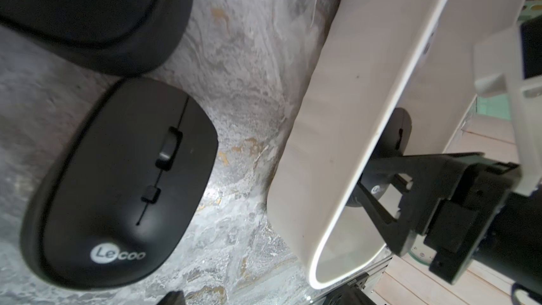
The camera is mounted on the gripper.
Before approaching the black Lecoo mouse located at [122, 185], how far must I move horizontally and vertically to be lined up?
(1) right: 0.054 metres and down: 0.048 metres (2) right: 0.054 metres and up: 0.048 metres (3) left: 0.054 metres and down: 0.048 metres (4) left: 0.054 metres and up: 0.048 metres
4

Teleop check — nudging the hand 0.023 metres forward, would it still be short of the black Lecoo mouse located at [122, 185]?
(1) Yes (2) No
2

